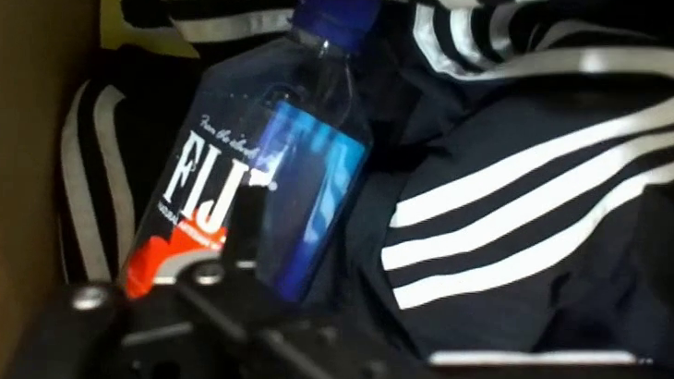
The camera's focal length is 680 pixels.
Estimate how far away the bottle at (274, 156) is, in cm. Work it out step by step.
Physical size ≈ 7.0 cm
Opposite edges: (186, 118), (350, 189)
Apparent size = sqrt((350 - 186)^2 + (189 - 118)^2) = 179 px
Distance = focal length * physical size / apparent size = 680 * 7.0 / 179 = 26.6 cm
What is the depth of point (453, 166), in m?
0.272
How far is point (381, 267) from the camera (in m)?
0.306
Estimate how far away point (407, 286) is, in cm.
30.1
